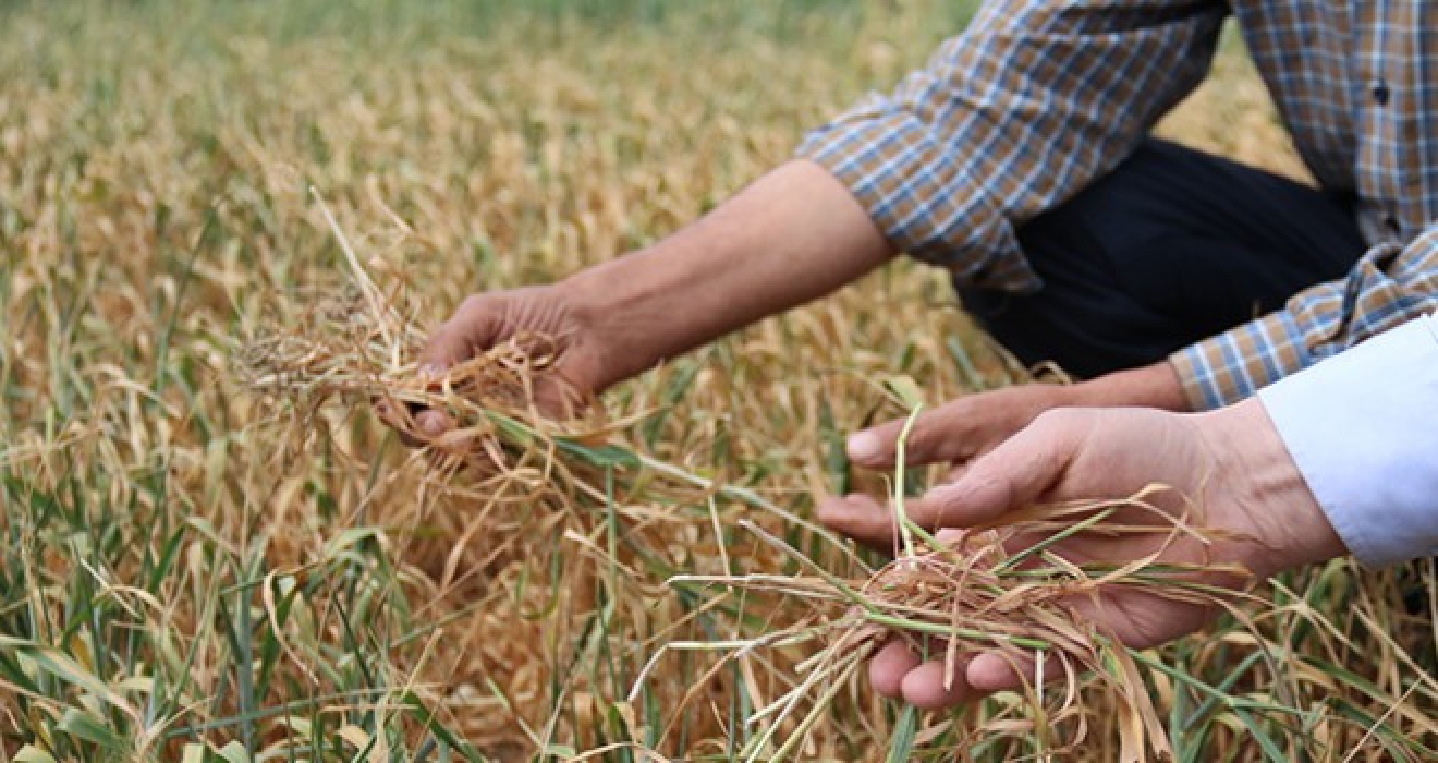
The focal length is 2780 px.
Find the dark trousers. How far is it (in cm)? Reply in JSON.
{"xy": [1166, 262], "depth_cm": 162.1}
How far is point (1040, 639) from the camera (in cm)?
116.5
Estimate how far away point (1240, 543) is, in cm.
121.6
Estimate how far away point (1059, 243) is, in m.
1.636
